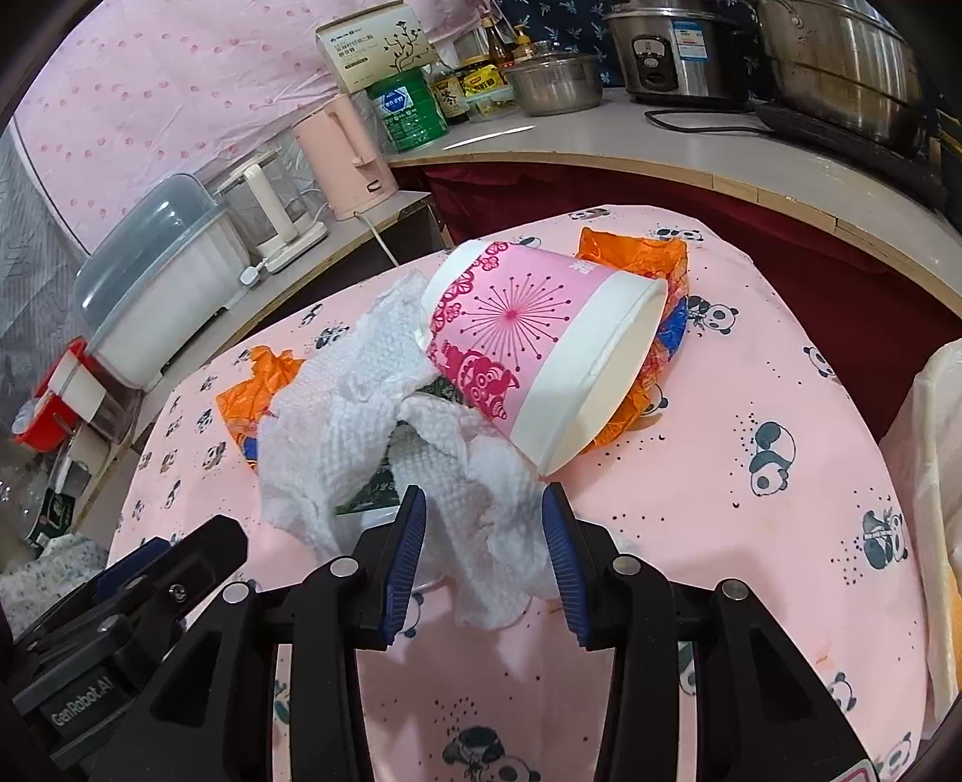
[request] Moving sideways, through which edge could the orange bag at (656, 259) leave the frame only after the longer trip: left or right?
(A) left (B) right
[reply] A
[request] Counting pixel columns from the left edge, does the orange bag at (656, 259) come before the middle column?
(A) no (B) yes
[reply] A
